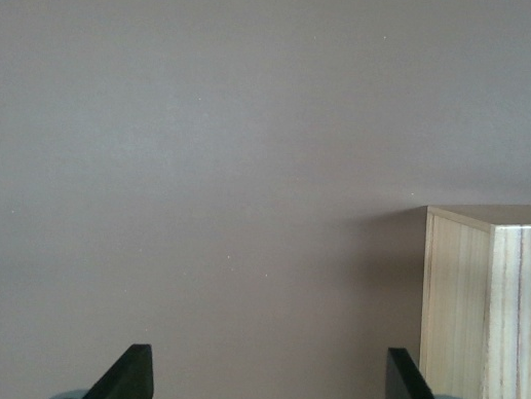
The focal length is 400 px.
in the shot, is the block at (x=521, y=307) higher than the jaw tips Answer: Yes.
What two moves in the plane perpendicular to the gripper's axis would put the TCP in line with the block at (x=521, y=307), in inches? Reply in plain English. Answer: To line the gripper up with the block at (x=521, y=307) in its own frame, it should move 9.8in right and 2.1in down.
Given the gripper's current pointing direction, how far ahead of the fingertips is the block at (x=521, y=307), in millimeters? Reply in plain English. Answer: The axial distance from the jaws to the block at (x=521, y=307) is 249mm.
